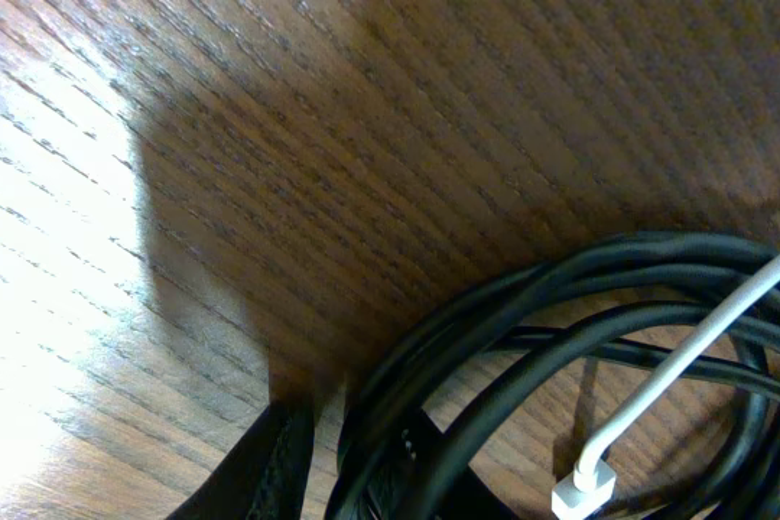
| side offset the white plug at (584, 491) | right: 5.2 cm |
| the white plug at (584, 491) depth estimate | 9.9 cm |
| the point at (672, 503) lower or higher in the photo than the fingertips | lower |
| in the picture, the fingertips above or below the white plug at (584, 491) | above |
